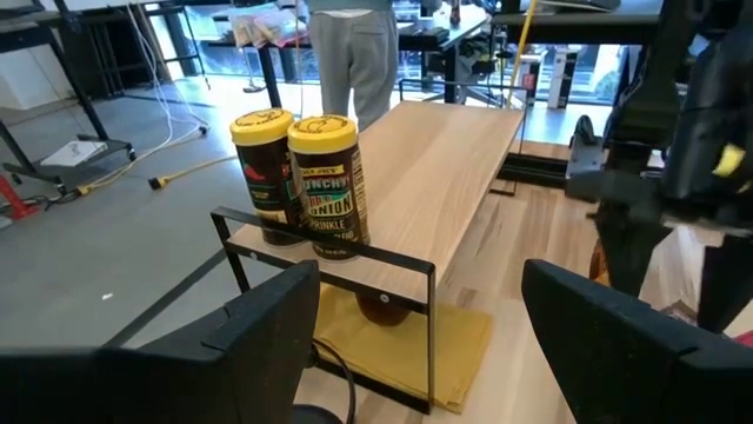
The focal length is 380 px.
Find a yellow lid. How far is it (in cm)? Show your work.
Position in the image: (260, 127)
Opposite edges: (232, 133), (292, 121)
Apparent size = sqrt((292 - 232)^2 + (133 - 121)^2) = 61 px
True size ≈ 4.4 cm
Distance = focal length * true size / apparent size = 380 * 4.4 / 61 = 27.4 cm
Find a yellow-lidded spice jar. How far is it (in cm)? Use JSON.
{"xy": [322, 136], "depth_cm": 25.3}
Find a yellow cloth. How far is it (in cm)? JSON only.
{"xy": [382, 351], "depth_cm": 40.3}
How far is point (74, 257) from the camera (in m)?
1.85
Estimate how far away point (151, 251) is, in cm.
185.3
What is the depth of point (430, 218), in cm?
35.4
